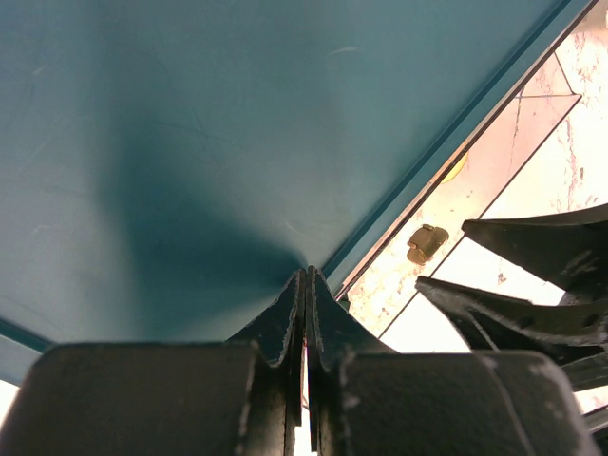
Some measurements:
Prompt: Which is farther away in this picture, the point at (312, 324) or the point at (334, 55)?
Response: point at (334, 55)

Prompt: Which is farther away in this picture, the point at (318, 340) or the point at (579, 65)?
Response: point at (579, 65)

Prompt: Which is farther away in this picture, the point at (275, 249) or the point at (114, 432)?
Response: point at (275, 249)

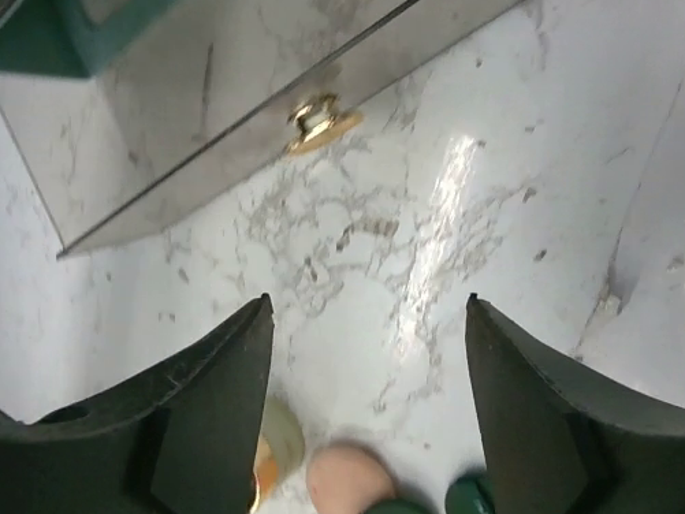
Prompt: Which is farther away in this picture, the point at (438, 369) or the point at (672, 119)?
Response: point at (438, 369)

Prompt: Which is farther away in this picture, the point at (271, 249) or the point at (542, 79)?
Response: point at (271, 249)

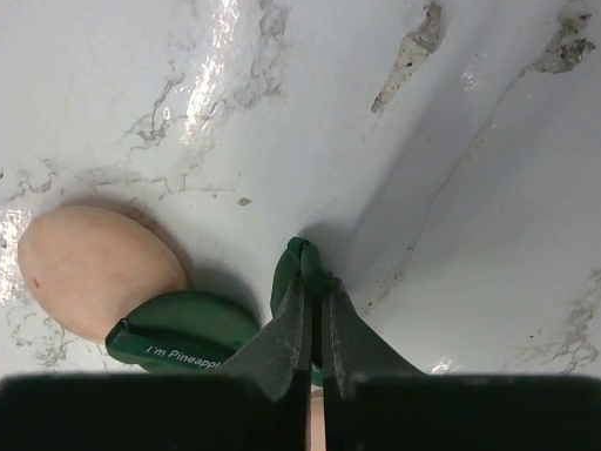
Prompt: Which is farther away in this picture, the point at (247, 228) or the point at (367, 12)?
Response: point at (247, 228)

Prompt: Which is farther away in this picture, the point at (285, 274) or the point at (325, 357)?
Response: point at (285, 274)

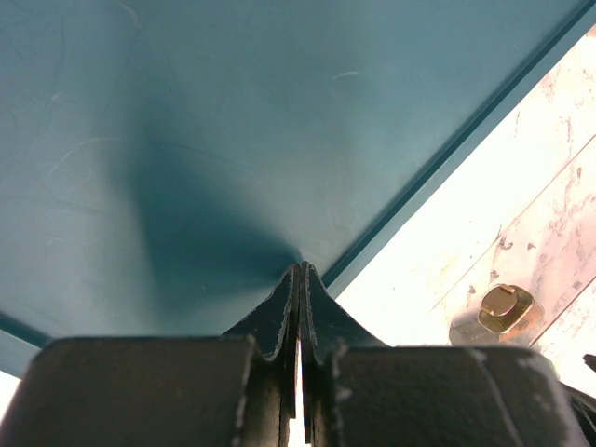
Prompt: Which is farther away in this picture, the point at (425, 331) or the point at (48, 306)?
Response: point at (425, 331)

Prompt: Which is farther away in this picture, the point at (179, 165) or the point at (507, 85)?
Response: point at (507, 85)

